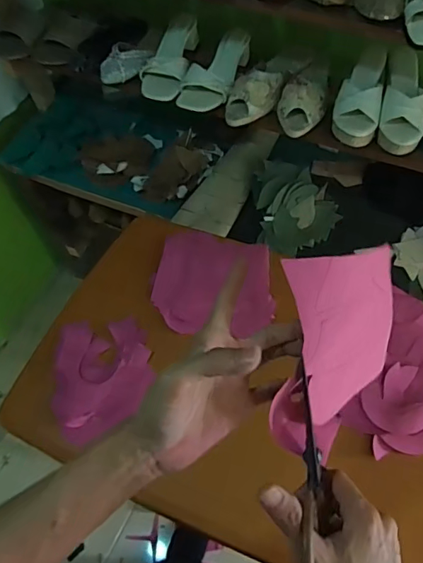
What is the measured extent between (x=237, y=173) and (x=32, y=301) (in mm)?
949

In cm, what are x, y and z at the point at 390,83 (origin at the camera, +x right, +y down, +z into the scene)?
(34.3, -38.2, 87.9)

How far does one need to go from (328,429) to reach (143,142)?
0.961m

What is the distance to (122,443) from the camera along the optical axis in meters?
0.375

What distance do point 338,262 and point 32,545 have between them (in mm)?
306

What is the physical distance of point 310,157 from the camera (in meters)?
1.168

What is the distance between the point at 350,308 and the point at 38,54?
0.946 meters

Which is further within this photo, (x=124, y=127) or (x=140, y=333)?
(x=124, y=127)

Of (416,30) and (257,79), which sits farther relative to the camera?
(257,79)

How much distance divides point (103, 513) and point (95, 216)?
3.541 ft

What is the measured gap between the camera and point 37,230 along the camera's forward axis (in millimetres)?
1494

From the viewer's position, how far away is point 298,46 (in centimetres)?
102.6

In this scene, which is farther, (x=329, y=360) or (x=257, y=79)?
(x=257, y=79)

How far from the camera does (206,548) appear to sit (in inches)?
52.69

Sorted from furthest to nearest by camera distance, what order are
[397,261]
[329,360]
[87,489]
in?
[397,261] > [329,360] > [87,489]

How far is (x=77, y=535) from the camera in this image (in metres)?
0.373

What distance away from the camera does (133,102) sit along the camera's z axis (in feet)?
4.524

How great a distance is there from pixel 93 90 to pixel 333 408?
1.212m

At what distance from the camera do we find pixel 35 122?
1296 mm

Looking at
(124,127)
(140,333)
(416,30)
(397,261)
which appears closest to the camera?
(416,30)

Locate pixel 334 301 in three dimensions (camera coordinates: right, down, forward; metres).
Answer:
(0.103, 0.016, 0.397)

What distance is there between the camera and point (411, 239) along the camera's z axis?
1020mm

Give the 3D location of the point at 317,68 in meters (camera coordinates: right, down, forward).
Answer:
(0.228, -0.461, 0.997)
